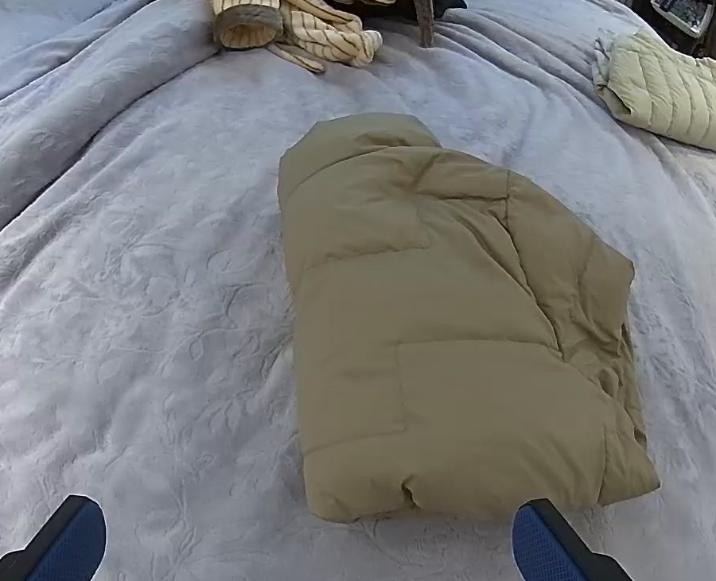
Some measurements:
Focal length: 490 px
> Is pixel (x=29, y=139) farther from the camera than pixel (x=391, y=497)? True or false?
True
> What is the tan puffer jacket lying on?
It is lying on the pale lilac bed cover.
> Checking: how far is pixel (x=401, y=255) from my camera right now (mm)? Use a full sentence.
The z-distance from the camera to pixel (x=401, y=255) is 341 millimetres.
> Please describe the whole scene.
A pale, soft cover with a raised leafy pattern fills most of the view, and a folded tan puffer jacket lies on it. A pale quilted item sits at the upper right, and striped yellowish fabric is at the top. Two dark gripper fingers with blue pads show at the bottom edge.
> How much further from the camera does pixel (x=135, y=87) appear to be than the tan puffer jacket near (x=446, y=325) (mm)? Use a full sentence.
The difference in camera distance, pixel (x=135, y=87) minus the tan puffer jacket near (x=446, y=325), is 303 millimetres.
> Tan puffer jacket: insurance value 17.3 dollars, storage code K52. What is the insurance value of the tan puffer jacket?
17.3 dollars
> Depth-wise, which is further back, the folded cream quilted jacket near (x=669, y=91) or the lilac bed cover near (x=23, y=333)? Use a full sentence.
Looking at the folded cream quilted jacket near (x=669, y=91) and the lilac bed cover near (x=23, y=333), the one further back is the folded cream quilted jacket.
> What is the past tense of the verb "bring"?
Brought
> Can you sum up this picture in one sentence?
A folded tan puffer jacket lies on a pale lilac bed cover, with other soft items near the top and two gripper fingers at the bottom.
